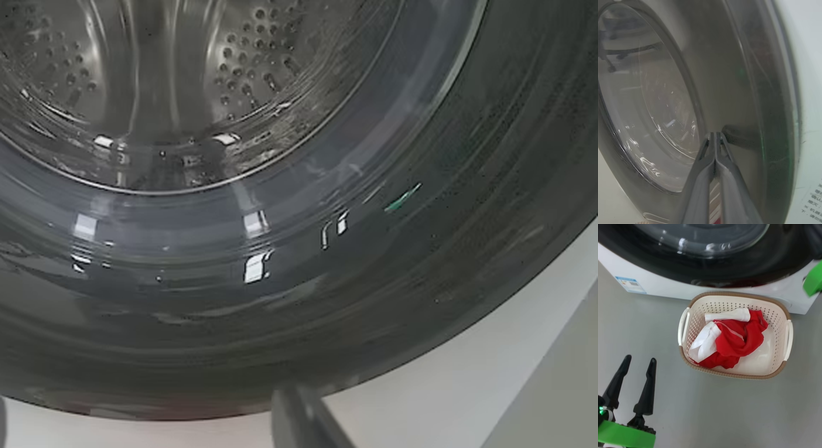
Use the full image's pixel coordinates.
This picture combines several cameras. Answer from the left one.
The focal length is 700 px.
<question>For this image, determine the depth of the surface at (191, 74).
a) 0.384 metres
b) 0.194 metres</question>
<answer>a)</answer>
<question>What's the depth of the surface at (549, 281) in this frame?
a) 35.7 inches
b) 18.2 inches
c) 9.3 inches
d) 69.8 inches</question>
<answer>b)</answer>
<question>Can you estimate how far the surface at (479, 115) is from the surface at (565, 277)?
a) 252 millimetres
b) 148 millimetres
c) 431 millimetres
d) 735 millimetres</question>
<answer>b)</answer>
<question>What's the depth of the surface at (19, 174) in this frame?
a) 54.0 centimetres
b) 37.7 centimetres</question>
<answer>b)</answer>
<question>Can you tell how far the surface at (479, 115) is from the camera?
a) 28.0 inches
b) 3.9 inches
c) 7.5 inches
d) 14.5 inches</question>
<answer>d)</answer>
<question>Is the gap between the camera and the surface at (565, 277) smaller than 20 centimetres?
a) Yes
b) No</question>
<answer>b)</answer>
